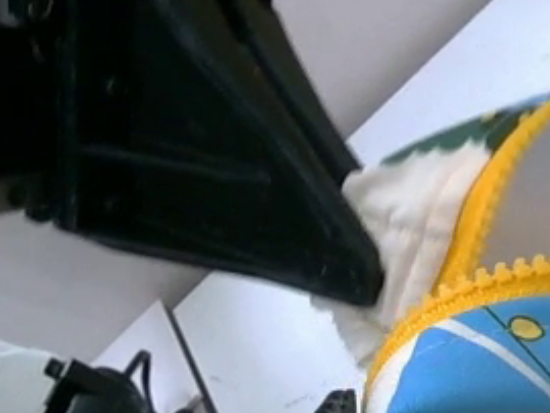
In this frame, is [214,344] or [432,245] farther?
[214,344]

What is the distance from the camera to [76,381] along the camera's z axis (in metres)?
0.534

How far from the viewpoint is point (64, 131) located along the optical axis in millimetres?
206

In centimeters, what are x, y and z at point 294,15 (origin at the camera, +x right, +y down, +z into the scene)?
(2.1, -18.3, 80.7)

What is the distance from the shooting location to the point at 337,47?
2.722 ft

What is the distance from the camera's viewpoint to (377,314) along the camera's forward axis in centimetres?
18.4

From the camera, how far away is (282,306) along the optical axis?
0.710 metres

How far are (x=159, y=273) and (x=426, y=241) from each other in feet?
2.298

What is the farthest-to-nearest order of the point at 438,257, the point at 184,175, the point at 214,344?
the point at 214,344 > the point at 184,175 > the point at 438,257

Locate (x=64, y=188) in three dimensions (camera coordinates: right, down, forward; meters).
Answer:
(-0.051, -0.004, 0.209)

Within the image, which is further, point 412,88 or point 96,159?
point 412,88

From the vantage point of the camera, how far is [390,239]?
0.601 feet

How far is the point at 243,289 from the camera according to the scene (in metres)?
0.777

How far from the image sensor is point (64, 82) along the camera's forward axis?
7.99 inches

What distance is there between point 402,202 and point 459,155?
0.055 feet

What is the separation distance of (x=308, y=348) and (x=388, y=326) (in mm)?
465

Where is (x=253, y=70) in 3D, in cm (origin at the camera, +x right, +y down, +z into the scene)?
(-0.4, -3.2, 19.9)

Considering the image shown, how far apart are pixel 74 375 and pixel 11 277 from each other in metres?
0.308

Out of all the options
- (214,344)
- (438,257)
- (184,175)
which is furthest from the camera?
(214,344)

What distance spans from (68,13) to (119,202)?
46 millimetres

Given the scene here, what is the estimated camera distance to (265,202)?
0.639 ft

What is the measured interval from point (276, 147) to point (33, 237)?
661 millimetres

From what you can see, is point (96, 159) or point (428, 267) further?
point (96, 159)
